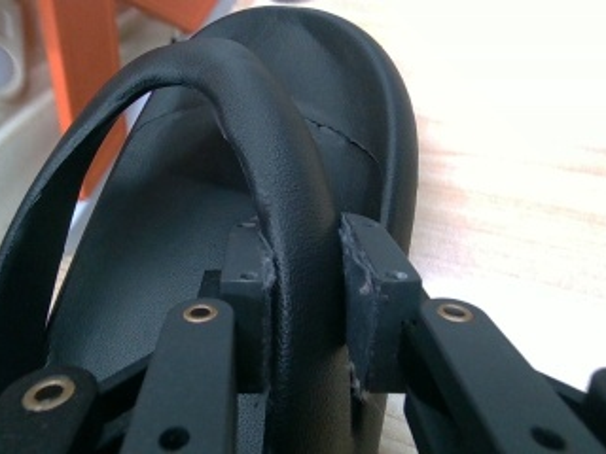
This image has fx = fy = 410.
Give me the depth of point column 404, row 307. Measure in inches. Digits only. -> 2.9
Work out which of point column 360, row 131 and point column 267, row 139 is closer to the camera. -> point column 267, row 139
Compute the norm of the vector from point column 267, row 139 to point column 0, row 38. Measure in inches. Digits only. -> 4.9
